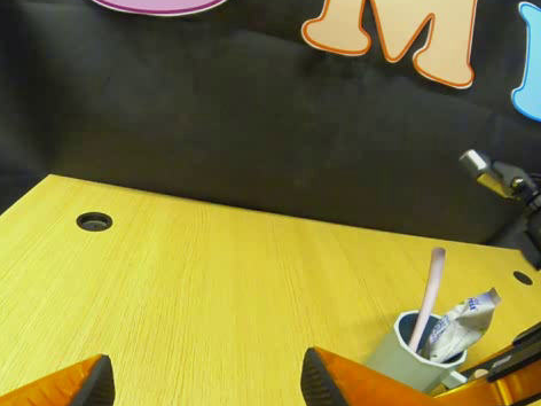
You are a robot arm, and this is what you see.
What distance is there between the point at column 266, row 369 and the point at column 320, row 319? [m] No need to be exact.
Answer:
0.12 m
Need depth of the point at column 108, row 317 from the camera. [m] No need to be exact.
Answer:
0.33 m
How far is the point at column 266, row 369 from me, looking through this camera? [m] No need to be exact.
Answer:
0.33 m
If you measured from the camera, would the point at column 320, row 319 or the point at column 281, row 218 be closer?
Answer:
the point at column 320, row 319
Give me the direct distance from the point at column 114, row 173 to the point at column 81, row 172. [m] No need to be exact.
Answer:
0.06 m
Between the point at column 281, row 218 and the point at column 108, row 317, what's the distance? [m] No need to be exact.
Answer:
0.38 m
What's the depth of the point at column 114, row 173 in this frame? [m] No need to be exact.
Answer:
0.56 m
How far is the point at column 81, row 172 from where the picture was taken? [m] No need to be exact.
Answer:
0.55 m
